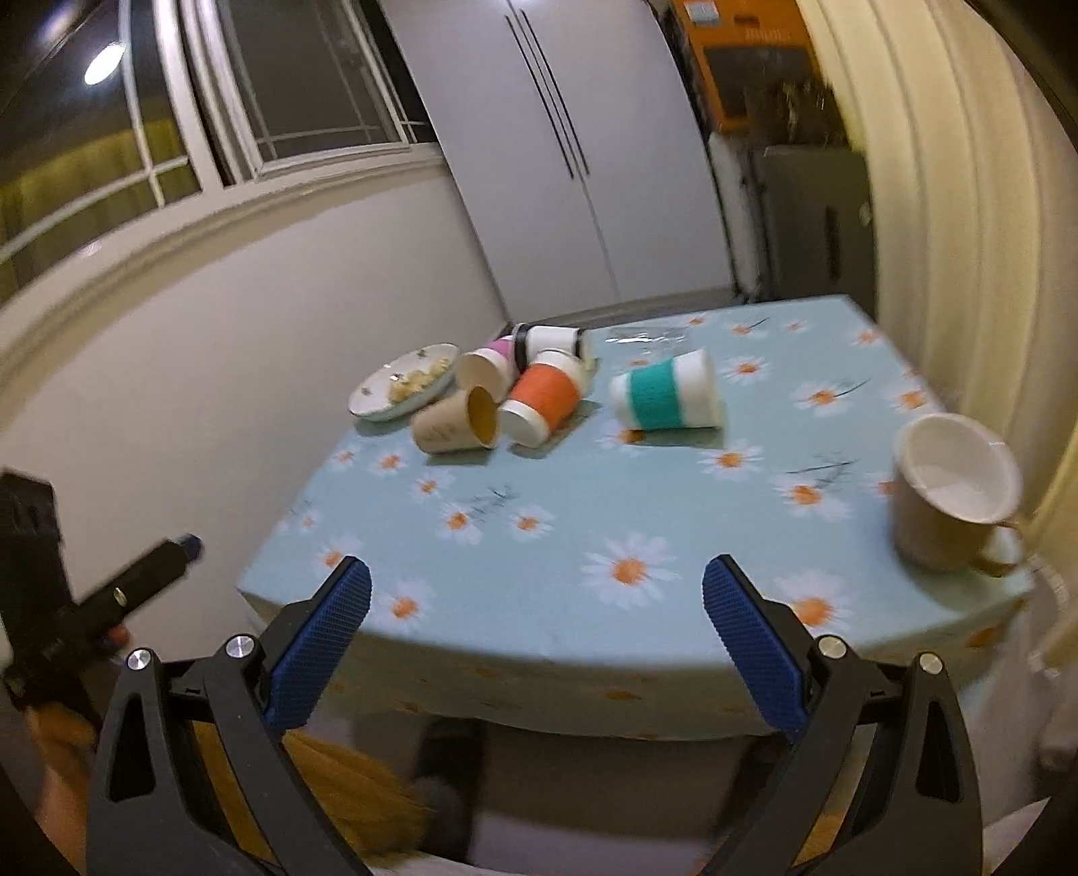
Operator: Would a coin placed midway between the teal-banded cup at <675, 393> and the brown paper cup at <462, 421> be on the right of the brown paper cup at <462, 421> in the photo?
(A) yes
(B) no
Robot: (A) yes
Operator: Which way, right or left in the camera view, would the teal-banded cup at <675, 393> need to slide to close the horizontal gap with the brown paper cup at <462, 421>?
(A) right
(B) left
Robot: (B) left
